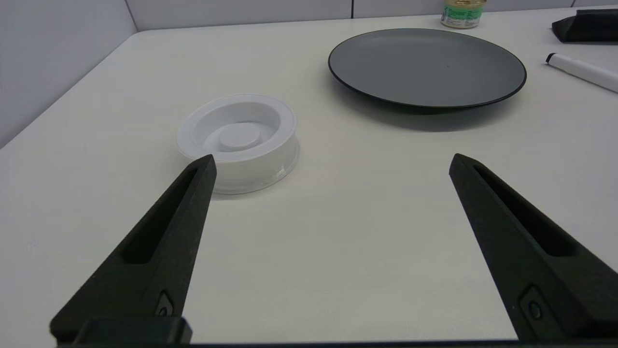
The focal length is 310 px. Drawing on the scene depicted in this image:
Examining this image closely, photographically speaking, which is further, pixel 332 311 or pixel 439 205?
pixel 439 205

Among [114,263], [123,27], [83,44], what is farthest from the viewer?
[123,27]

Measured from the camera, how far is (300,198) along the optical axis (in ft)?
0.81

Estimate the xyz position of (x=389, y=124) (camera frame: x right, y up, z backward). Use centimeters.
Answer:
(7.7, 5.5, -31.6)

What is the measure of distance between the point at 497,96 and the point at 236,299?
12.18 inches

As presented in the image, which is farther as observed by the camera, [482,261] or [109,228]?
[109,228]

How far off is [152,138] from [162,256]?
280 millimetres

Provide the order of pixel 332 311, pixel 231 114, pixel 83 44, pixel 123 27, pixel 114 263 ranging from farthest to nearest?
1. pixel 123 27
2. pixel 83 44
3. pixel 231 114
4. pixel 332 311
5. pixel 114 263

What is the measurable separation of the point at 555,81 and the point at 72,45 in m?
0.62

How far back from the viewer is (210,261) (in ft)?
0.68

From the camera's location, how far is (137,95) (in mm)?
387

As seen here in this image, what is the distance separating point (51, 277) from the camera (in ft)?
0.67

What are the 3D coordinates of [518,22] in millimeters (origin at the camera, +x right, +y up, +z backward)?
(351, 267, -528)

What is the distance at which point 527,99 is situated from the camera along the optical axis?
0.34 m

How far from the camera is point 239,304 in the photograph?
0.18 metres

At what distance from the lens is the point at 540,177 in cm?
25.1

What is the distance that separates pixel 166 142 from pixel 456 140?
282 mm

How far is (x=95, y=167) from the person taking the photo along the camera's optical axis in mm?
286

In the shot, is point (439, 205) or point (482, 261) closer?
point (482, 261)

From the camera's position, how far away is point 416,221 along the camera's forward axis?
224 millimetres

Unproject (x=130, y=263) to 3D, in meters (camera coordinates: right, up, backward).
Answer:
(-0.045, -0.021, -0.076)

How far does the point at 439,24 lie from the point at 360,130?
1.158ft

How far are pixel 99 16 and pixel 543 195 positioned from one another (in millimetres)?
618
